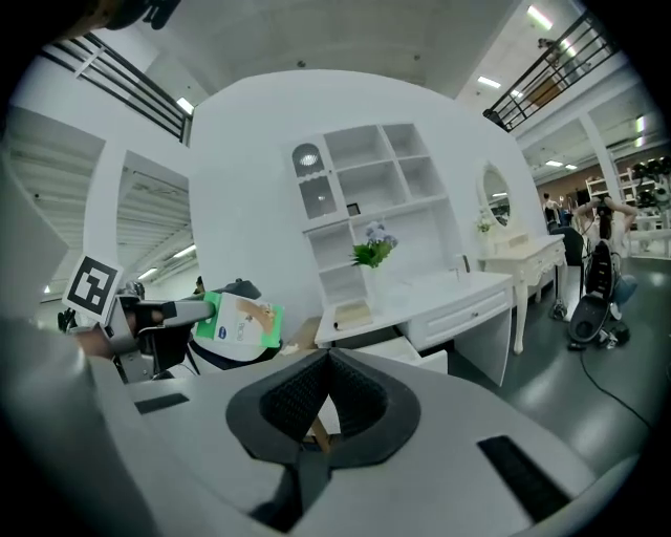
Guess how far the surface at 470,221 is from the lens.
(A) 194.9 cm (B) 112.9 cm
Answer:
(B)
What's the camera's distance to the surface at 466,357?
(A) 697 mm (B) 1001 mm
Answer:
(B)
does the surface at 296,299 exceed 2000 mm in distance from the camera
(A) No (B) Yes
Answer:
(A)
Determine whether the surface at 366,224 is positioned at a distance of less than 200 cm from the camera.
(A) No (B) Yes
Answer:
(B)
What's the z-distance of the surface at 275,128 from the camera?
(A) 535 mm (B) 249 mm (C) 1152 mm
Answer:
(C)
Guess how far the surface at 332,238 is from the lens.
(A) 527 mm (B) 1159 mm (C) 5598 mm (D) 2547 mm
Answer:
(B)
